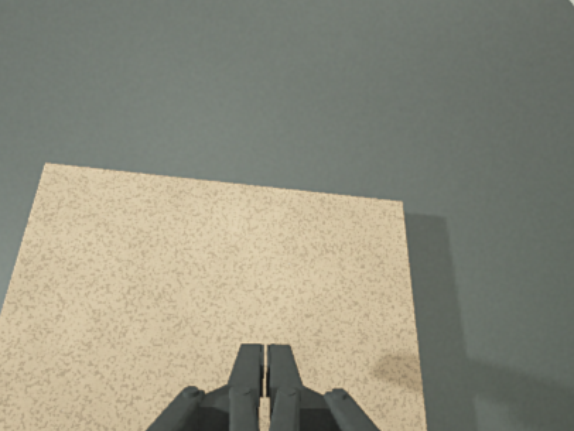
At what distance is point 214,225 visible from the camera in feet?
0.71

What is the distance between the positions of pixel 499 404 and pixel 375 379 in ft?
0.33

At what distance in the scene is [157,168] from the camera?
0.25 meters

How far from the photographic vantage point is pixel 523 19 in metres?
0.41

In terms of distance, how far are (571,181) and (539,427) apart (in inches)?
8.08

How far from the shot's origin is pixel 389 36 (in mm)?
354

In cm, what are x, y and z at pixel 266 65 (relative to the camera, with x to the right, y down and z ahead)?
(-1.8, -12.5, 30.9)

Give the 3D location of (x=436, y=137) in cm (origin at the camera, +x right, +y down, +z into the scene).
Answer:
(12.4, -6.5, 31.7)

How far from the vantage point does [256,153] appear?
0.27 meters

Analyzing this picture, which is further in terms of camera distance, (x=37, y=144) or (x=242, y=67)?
(x=242, y=67)

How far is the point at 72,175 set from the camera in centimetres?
20.9

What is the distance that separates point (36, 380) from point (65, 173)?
113 millimetres

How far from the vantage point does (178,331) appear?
189 millimetres

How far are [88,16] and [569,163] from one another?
1.394ft

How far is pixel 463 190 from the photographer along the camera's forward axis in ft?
0.99
